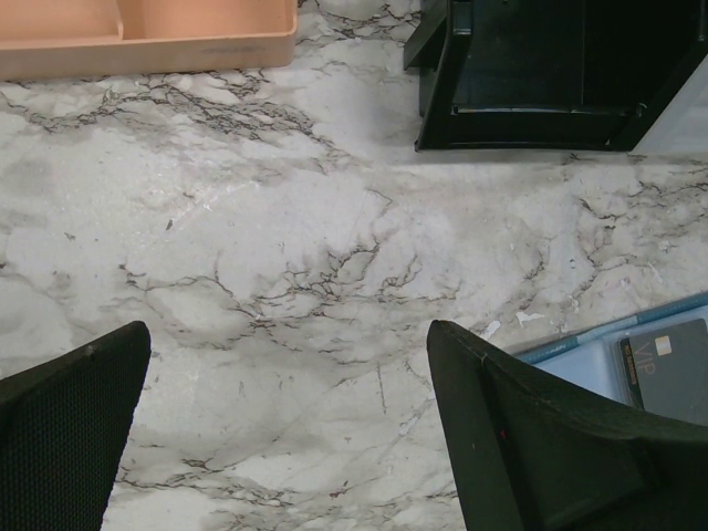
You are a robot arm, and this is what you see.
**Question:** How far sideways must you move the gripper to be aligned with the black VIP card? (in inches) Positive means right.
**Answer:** 8.8

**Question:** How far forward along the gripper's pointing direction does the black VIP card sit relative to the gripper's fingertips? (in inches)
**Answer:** 2.5

